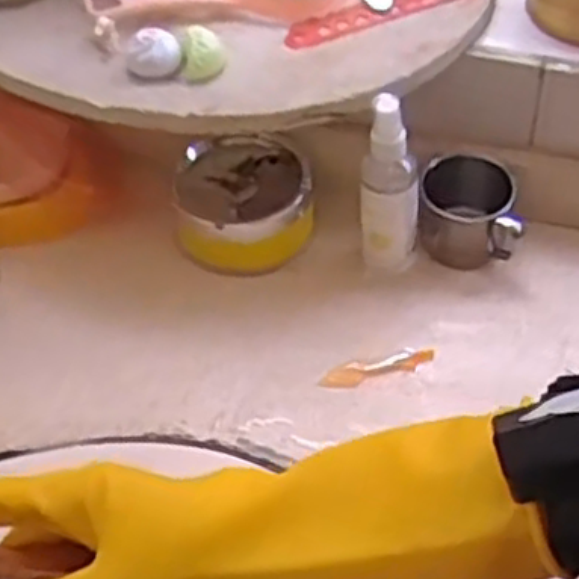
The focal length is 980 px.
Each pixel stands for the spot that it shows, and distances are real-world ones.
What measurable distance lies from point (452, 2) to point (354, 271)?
20.2 cm

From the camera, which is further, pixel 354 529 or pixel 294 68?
pixel 294 68

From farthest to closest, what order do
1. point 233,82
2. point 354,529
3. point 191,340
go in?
point 191,340, point 233,82, point 354,529

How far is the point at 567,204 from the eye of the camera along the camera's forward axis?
28.23 inches

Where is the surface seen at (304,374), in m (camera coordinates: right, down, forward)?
(0.011, 0.057, 0.659)

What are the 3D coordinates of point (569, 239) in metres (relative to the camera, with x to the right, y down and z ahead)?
(0.209, -0.037, 0.713)

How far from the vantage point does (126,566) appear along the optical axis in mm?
401

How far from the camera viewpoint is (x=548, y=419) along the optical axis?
0.331 m

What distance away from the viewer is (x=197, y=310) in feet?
2.317

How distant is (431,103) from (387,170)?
88 millimetres

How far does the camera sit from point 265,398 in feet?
2.122

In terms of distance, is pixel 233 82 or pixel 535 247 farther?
pixel 535 247

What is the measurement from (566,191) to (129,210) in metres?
0.323

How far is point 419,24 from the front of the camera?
666 millimetres

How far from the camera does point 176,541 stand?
0.402m

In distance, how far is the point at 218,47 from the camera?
635mm

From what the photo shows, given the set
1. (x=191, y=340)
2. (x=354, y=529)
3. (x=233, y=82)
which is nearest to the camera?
(x=354, y=529)

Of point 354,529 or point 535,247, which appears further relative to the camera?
point 535,247

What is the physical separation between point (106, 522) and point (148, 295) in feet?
1.040

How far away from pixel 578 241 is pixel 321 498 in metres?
0.398

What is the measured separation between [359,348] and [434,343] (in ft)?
0.170

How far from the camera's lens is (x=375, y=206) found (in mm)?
662

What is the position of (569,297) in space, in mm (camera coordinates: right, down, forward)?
(200, 5, 683)
